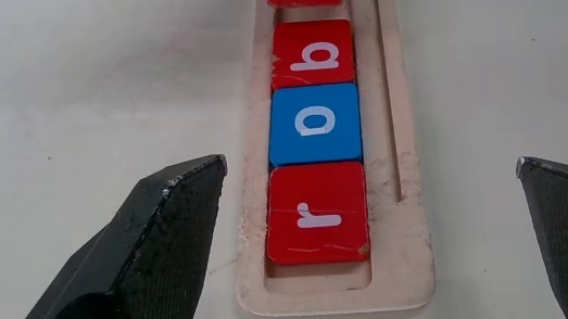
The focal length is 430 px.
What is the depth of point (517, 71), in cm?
16.8
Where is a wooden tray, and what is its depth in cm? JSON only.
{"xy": [394, 280], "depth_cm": 13.0}
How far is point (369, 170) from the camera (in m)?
0.147
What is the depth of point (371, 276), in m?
0.131
